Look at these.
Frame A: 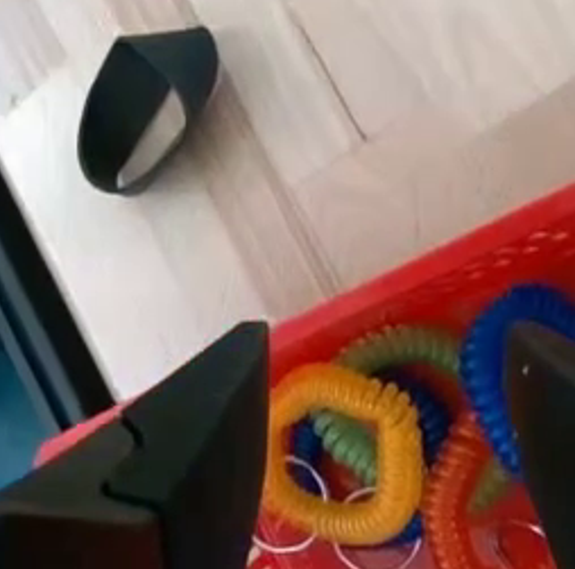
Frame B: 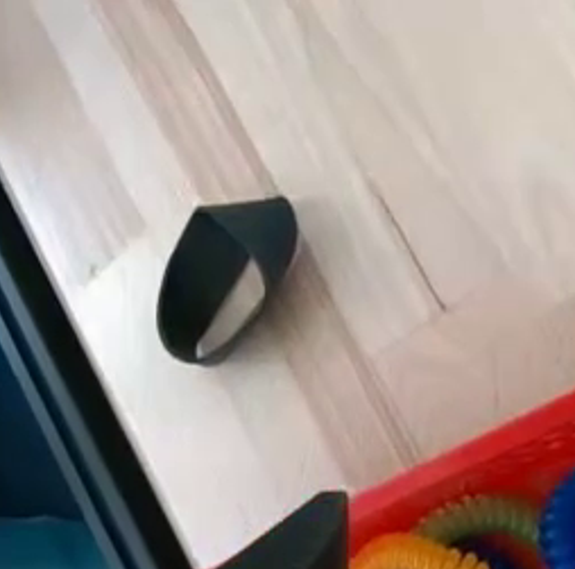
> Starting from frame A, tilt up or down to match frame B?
up
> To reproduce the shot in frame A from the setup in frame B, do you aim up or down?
down
